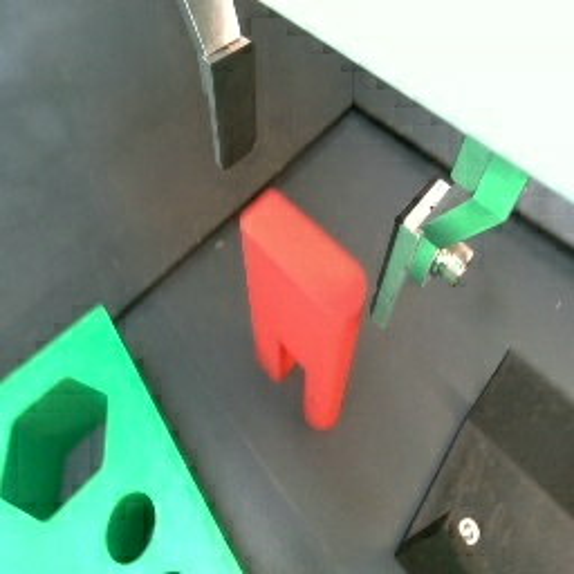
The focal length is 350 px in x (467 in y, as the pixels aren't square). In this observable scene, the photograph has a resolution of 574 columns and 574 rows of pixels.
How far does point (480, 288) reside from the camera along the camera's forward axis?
26.4 cm

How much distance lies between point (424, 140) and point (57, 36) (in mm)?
294

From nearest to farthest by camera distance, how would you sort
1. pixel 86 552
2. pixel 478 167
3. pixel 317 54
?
pixel 478 167
pixel 86 552
pixel 317 54

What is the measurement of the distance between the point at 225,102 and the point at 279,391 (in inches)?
5.50

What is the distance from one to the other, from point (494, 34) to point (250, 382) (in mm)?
201

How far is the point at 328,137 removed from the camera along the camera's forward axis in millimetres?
346

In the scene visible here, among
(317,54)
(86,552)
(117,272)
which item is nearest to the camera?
(86,552)

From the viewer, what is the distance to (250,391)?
0.764ft

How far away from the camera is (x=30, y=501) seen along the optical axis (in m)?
0.177

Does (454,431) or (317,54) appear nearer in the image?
(454,431)

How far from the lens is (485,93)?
2.57 inches

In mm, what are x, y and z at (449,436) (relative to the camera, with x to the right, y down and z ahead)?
(105, 69, 217)

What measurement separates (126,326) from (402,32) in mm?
239

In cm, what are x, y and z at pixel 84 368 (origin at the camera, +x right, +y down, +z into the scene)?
(-10.6, 3.2, 18.8)

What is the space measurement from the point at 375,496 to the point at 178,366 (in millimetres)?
141

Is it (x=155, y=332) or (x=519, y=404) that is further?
(x=155, y=332)

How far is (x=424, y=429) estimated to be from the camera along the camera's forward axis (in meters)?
0.219

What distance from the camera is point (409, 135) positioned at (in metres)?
0.328

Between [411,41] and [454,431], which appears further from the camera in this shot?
[454,431]

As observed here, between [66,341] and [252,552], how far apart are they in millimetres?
136

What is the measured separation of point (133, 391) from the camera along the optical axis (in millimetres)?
181

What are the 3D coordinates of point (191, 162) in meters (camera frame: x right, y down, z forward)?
(-0.069, -0.074, 0.274)

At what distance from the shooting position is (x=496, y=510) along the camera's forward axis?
191 mm
